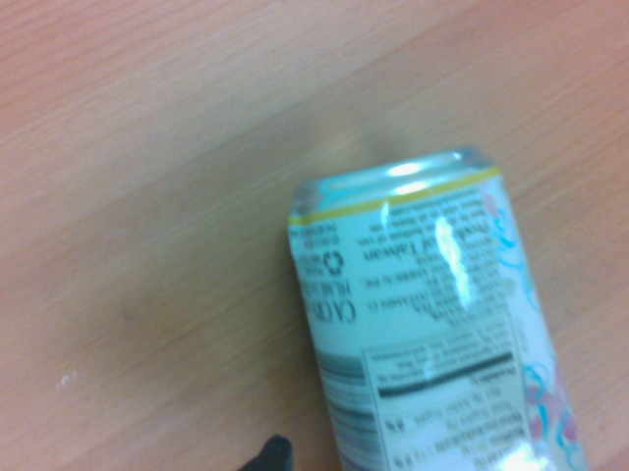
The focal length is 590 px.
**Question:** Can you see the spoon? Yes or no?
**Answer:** no

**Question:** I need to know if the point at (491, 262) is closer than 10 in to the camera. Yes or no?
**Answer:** yes

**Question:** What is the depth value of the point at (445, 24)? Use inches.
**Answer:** 6.6

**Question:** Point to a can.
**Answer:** (433, 323)

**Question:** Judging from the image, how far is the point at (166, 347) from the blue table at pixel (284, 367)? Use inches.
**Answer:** blue table not found

